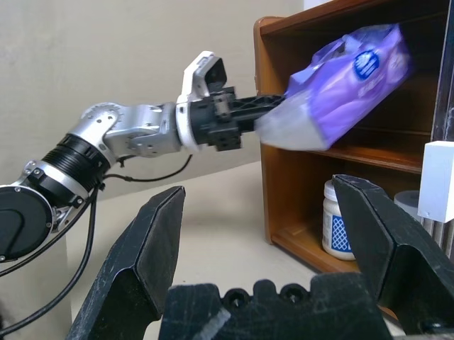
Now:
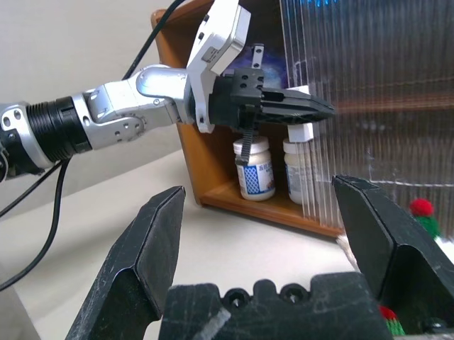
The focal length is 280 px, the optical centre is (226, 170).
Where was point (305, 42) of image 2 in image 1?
out of view
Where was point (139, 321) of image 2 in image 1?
on the gripper
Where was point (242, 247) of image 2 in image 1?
hidden
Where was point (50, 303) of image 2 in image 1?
hidden
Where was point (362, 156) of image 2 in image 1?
out of view
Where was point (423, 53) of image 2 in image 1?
out of view
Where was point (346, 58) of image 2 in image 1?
out of view
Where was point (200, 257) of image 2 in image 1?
hidden
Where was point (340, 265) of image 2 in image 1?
out of view
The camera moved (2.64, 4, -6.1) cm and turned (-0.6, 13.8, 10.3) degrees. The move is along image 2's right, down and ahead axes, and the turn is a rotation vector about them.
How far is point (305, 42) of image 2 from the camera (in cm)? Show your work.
In image 1: out of view, so can't triangulate
Estimated depth ≈ 28.6 cm
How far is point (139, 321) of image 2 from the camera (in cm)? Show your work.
In image 1: it moves with the camera, so can't triangulate
Estimated depth ≈ 7.0 cm
